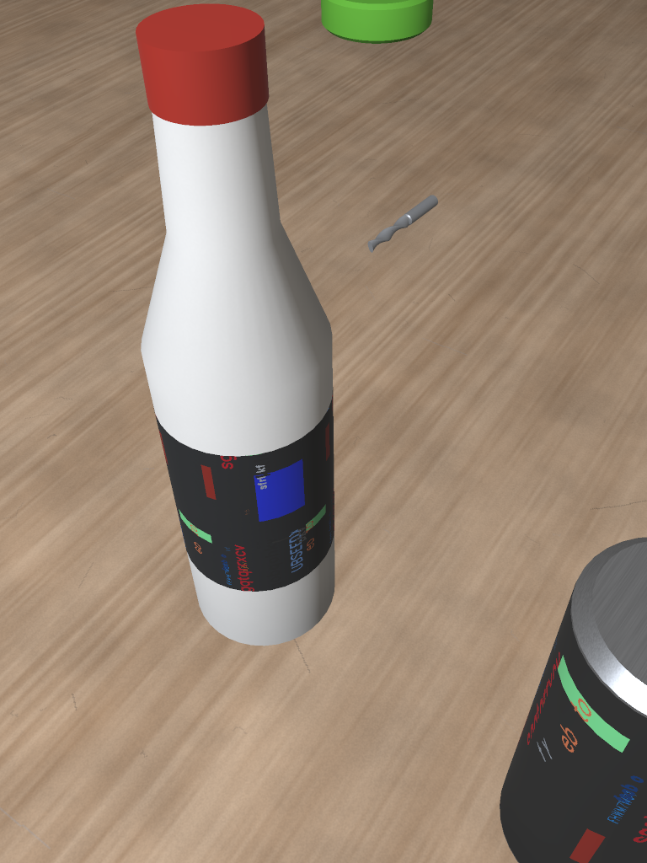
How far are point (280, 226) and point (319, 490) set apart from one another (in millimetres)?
97

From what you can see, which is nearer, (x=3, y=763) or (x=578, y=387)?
(x=3, y=763)

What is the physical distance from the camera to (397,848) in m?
0.282

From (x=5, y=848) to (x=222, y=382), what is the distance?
0.605ft

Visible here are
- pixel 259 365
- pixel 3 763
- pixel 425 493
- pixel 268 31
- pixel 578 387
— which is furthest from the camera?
pixel 268 31

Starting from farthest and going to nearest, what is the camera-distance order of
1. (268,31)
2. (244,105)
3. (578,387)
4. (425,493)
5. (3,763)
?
(268,31) → (578,387) → (425,493) → (3,763) → (244,105)

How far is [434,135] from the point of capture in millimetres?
646

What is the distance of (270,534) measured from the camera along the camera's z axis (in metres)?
0.285

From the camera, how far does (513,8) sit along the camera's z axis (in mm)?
833

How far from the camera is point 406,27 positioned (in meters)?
0.768

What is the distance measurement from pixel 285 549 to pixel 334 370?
7.04 inches

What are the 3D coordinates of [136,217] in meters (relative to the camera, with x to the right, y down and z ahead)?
(-0.130, -0.148, 0.569)

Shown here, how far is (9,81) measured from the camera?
0.730 metres

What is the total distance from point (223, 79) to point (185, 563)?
230mm

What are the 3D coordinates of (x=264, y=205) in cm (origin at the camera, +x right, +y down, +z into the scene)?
(-1.6, -5.9, 21.6)

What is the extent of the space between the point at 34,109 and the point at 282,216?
0.904ft

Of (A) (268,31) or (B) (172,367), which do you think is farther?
(A) (268,31)

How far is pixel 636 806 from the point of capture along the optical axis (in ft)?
0.679

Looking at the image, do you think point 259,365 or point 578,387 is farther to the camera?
point 578,387

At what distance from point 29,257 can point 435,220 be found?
27.1cm

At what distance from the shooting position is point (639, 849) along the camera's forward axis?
22.7cm

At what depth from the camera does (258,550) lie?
29.0 cm

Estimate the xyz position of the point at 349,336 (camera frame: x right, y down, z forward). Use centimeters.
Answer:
(1.5, -5.5, 47.5)
